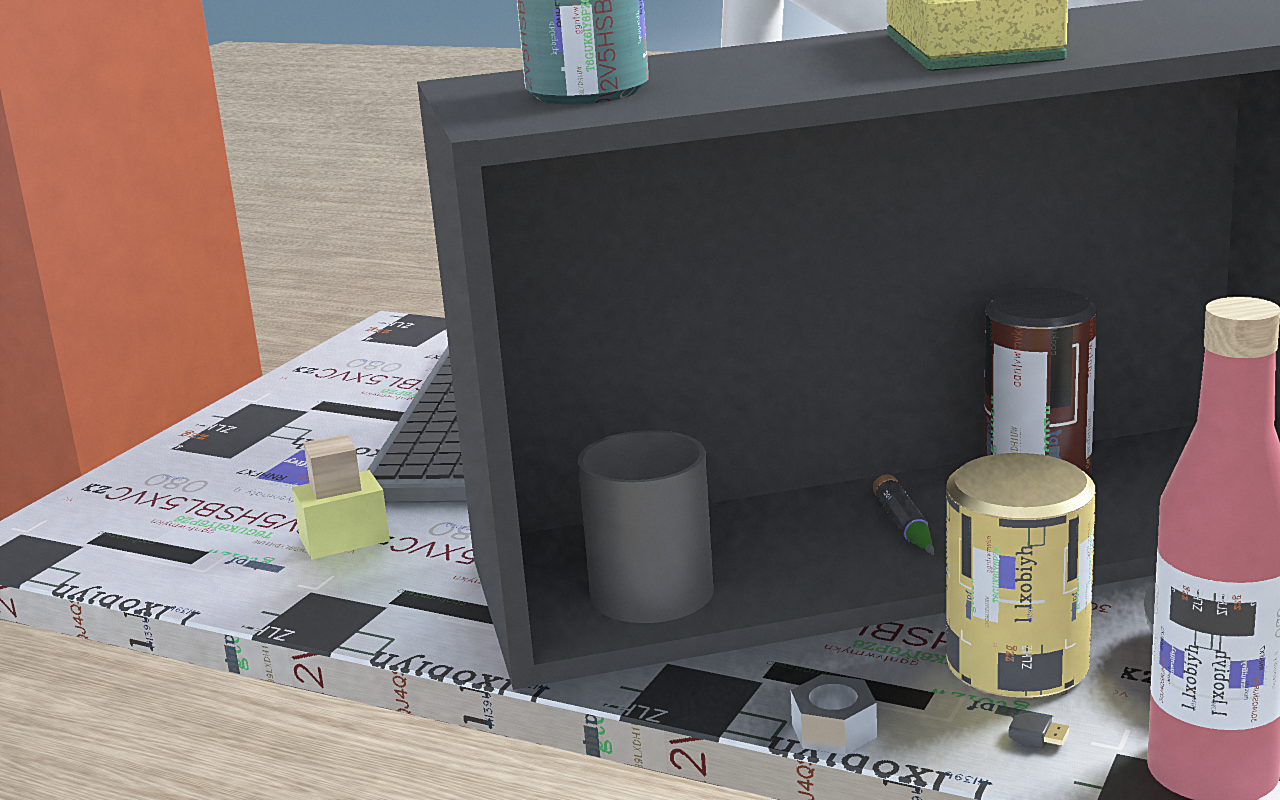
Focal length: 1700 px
In the depth comparison of the plug seen at (1037,731) and the point at (920,446), the closer one is the plug seen at (1037,731).
The cube seen at (332,466) sits 1077 millimetres from the camera.
The camera is separated from the marker seen at (903,512) by 1026 millimetres.
The camera's distance to the mug seen at (646,525) comes out to 931 millimetres.
